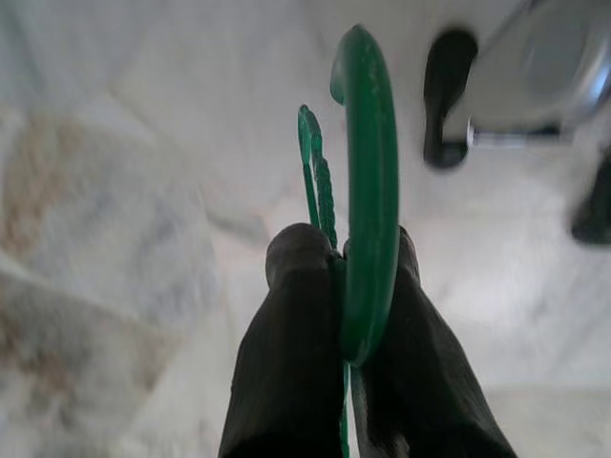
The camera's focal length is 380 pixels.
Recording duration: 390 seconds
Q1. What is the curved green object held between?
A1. The curved green object is held between the two dark gripper fingers.

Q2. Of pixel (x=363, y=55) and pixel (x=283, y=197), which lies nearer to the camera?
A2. Pixel (x=363, y=55).

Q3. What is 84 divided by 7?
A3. It is 12

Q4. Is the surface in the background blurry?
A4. Yes, the surface in the background is blurry.

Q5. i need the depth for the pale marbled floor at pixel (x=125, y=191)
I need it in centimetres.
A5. 65.1 cm.

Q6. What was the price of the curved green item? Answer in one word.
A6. Unknown

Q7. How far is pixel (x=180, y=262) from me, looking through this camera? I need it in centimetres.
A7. 67.6 cm.

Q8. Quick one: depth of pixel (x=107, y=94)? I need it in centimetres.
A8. 60.9 cm.

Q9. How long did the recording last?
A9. The recording lasted 390 seconds.

